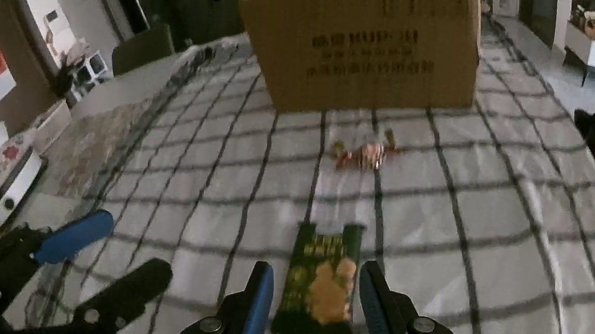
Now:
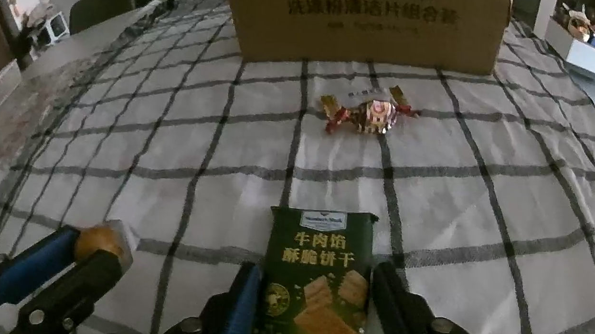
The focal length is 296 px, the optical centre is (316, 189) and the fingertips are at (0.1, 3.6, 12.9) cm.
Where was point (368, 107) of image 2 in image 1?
[363, 150]
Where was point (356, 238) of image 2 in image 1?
[349, 238]
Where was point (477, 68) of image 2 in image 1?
[460, 103]
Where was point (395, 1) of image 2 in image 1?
[384, 61]
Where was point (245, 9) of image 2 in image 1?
[273, 75]
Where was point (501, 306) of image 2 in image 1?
[452, 282]
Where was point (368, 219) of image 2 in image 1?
[358, 226]
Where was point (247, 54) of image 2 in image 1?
[279, 107]
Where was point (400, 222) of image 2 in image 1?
[383, 228]
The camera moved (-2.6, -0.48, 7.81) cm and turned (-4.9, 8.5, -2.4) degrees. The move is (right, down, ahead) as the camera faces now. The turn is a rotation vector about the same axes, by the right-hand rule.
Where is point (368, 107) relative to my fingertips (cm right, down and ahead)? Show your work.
In image 1: (363, 150)
Lens distortion: small
With the camera's turn undone = (363, 150) rotated by (4.9, -8.5, 2.4) degrees = (321, 126)
Parallax in x = 321 - 368 = -47 px
Pixels from centre = 321 - 316 = 5 px
Depth = (focal length * move right - pixels from centre * move ahead) / parallax = (296 * (-2.6) - 5 * 7.81) / (-47) = (-769.6 - 39.05) / (-47) = -808.65 / (-47) = 17.2 cm
Right of the camera: about 3.1 cm
Down from the camera: about -5.0 cm
From the fingertips = (right, down, depth) - fingertips = (3.1, -5.0, 17.2) - (0.1, 3.6, 12.9) = (3.0, -8.6, 4.3) cm
Is that point where the fingertips would close? no
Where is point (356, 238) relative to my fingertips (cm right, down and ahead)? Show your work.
In image 1: (349, 238)
Lens distortion: small
With the camera's turn undone = (349, 238) rotated by (4.9, -8.5, 2.4) degrees = (303, 212)
Parallax in x = 303 - 356 = -53 px
Pixels from centre = 303 - 316 = -13 px
Depth = (focal length * move right - pixels from centre * move ahead) / parallax = (296 * (-2.6) - (-13) * 7.81) / (-53) = (-769.6 - (-101.53)) / (-53) = -668.07 / (-53) = 12.6 cm
Right of the camera = (x - centre x) * depth / focal length = (356 - 316) * 12.6 / 296 = 1.7 cm
Down from the camera = (y - centre y) * depth / focal length = (238 - 189) * 12.6 / 296 = 2.1 cm
From the fingertips = (right, down, depth) - fingertips = (1.7, 2.1, 12.6) - (0.1, 3.6, 12.9) = (1.6, -1.5, -0.3) cm
Is that point where the fingertips would close? maybe
